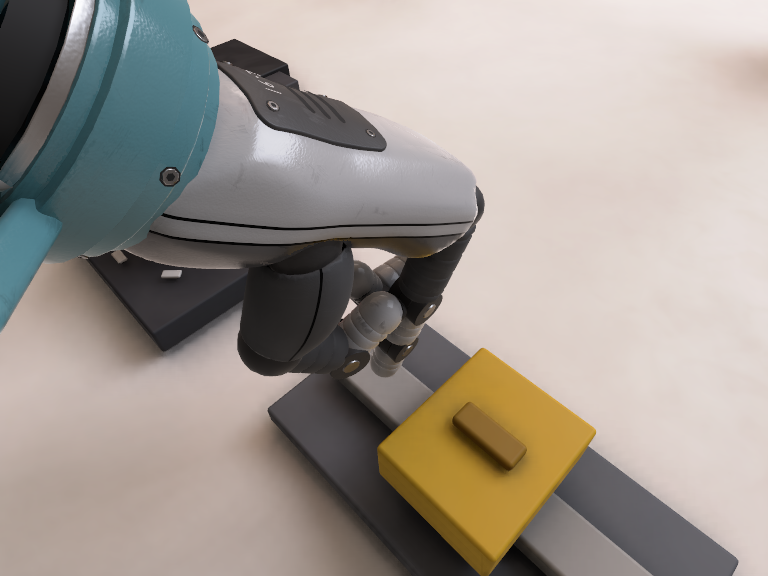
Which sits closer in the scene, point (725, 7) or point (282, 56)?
point (282, 56)

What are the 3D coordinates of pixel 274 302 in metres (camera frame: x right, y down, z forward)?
(-0.030, 0.004, 0.135)

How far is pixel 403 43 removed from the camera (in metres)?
0.581

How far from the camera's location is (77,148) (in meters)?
0.080

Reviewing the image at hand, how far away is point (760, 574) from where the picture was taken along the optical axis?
0.220 m

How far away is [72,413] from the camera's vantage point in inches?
11.13

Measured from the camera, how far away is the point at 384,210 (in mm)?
132

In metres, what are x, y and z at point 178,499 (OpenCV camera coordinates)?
(-0.102, 0.105, 0.250)

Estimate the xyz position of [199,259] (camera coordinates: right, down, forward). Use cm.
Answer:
(-4.2, -0.7, 11.6)

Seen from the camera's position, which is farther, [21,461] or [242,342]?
[21,461]

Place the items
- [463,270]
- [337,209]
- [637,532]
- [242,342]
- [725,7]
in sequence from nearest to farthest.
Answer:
[337,209]
[242,342]
[637,532]
[463,270]
[725,7]

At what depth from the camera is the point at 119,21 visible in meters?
0.082

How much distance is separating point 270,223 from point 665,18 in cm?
68.4

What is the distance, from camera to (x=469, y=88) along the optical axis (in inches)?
20.00

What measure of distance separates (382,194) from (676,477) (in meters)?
0.222

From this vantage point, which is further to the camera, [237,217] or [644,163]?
[644,163]

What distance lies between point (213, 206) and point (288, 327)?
0.150ft

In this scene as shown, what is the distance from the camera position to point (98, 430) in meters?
0.275

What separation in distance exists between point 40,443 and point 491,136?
1.313 ft

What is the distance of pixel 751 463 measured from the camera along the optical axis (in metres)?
0.252

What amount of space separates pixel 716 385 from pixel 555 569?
156 millimetres

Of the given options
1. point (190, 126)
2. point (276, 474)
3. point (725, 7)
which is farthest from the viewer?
point (725, 7)

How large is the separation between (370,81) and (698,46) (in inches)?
14.36
